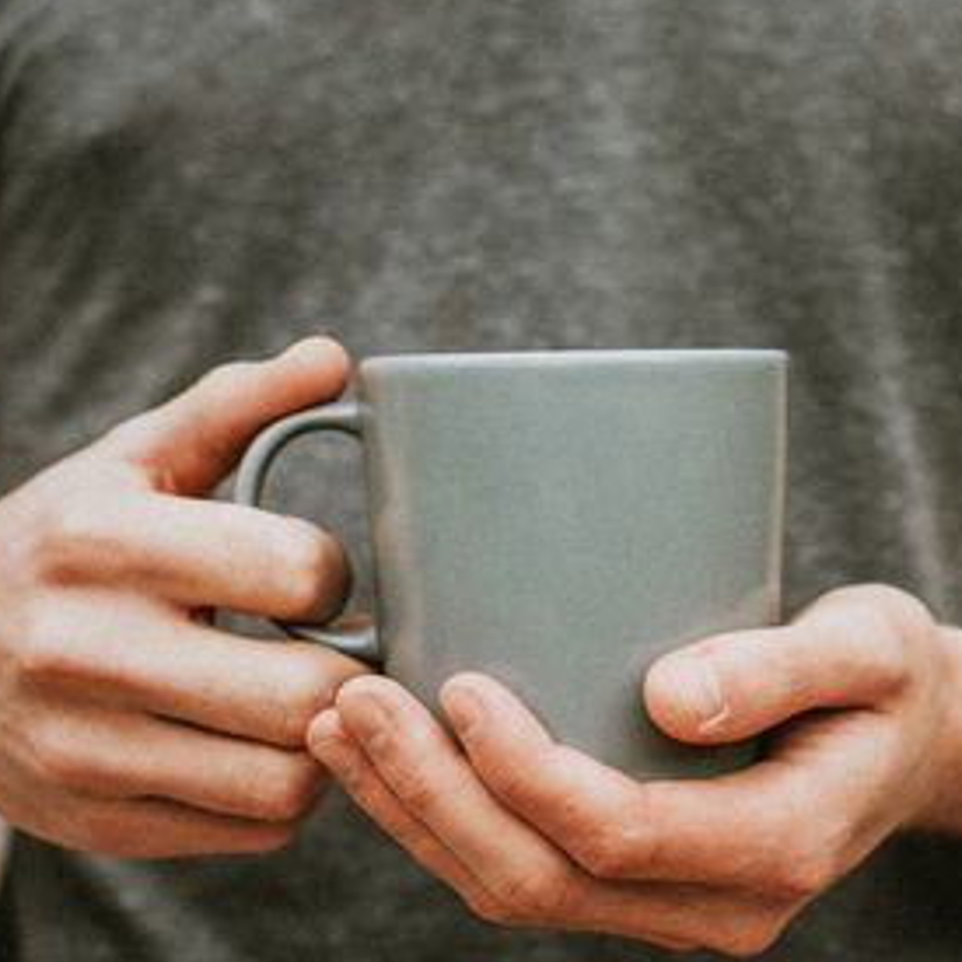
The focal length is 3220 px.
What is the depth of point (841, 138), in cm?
85.4
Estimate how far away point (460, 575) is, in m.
0.657
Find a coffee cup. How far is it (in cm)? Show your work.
Position in the image: (557, 522)
Edge pixels: (236, 487), (781, 550)
Size in the image = sqrt((781 - 236)**2 + (550 - 487)**2) = 549 px
Real size ~ 11.2 cm
Depth = focal length * real size / size in the image = 3220 * 11.2 / 549 = 65.7 cm
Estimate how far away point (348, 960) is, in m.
0.851
